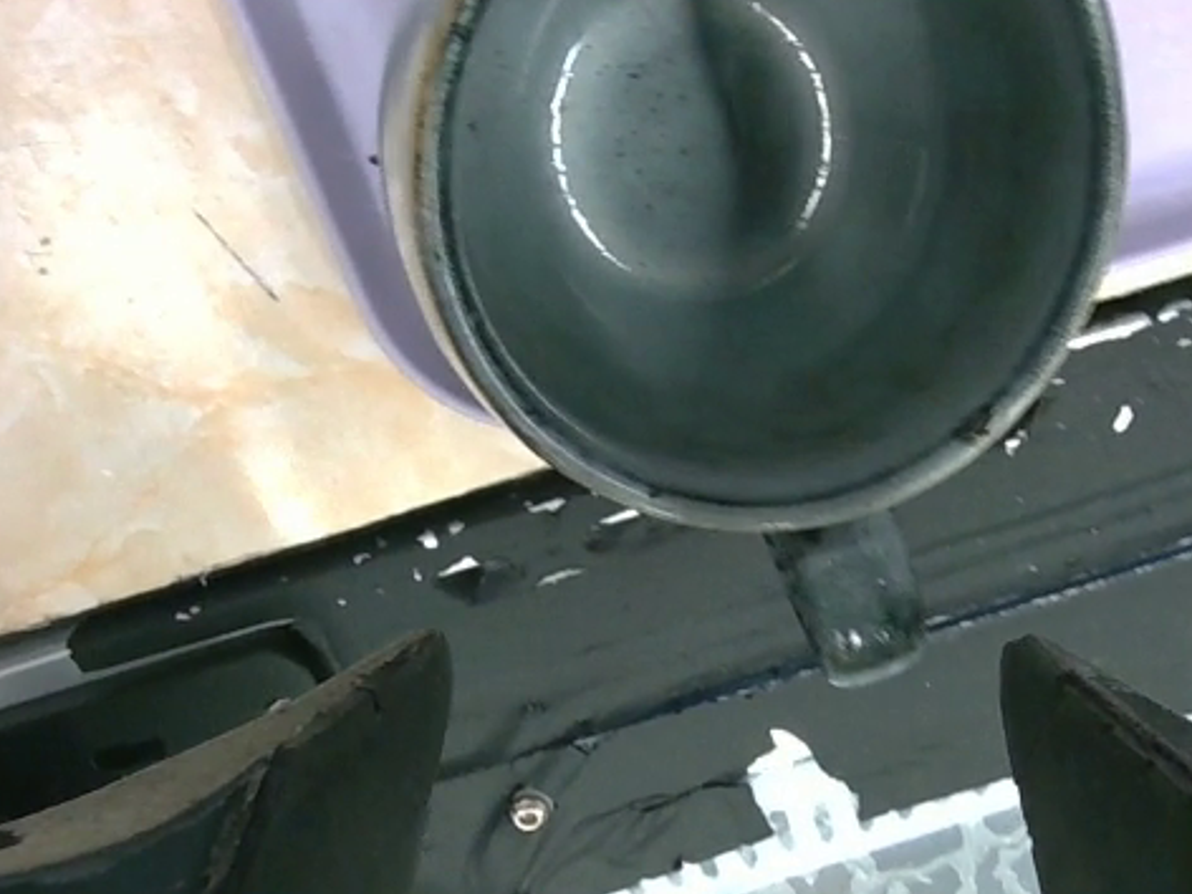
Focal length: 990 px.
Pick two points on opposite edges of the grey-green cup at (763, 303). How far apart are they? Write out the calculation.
True size: about 7.8 cm
Edge pixels: (423, 303), (1089, 303)
Apparent size = 1089 - 423 = 666 px
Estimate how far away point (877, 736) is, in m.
0.251
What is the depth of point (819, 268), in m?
0.168
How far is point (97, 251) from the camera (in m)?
0.179
